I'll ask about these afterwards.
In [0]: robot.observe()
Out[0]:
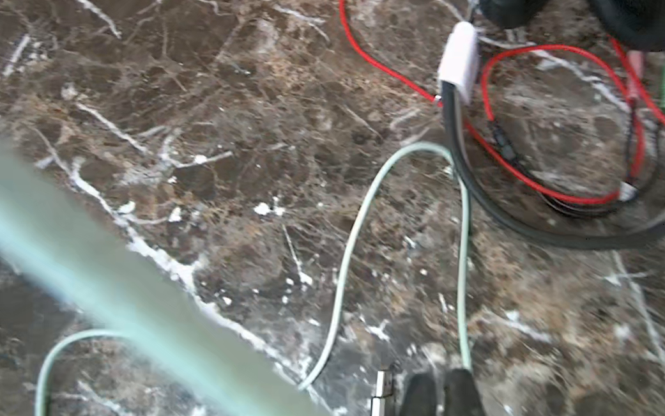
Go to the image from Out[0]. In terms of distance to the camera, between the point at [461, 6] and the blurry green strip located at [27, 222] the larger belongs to the point at [461, 6].
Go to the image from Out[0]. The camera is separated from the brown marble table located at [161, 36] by 15 inches.
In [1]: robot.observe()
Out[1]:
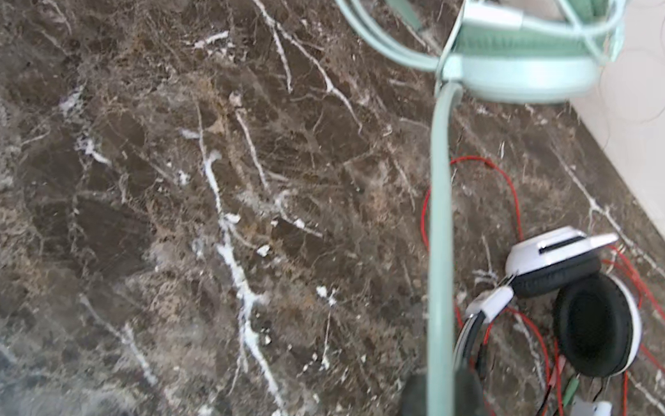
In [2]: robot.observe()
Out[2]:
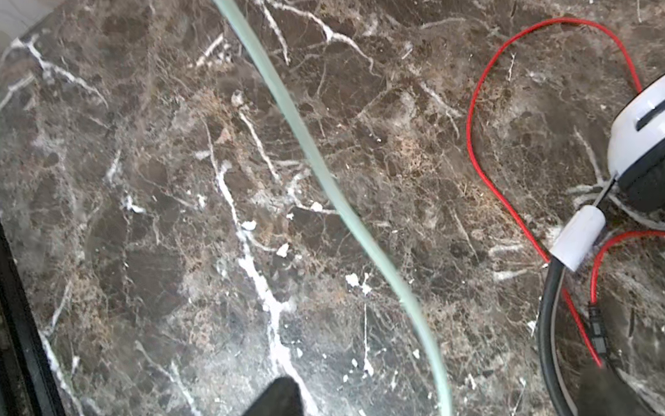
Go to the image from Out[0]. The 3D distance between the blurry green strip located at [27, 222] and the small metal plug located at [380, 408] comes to 10 inches.
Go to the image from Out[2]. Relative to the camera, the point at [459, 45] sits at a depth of 14 inches.
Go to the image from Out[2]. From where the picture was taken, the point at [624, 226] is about 10 inches away.
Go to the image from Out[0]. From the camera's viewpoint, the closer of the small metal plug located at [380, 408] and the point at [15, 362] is the small metal plug located at [380, 408].
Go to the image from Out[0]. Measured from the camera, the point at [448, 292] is 10 inches away.
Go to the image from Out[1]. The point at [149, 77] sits 18 inches from the camera.
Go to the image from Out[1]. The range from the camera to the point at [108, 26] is 18 inches.
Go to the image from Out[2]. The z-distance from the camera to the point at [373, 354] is 12 inches.
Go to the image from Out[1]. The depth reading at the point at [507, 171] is 21 inches.
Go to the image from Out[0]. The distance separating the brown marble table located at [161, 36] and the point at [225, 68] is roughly 3 inches.
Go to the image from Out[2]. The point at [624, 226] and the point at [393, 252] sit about 6 inches from each other.
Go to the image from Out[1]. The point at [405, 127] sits 20 inches from the camera.
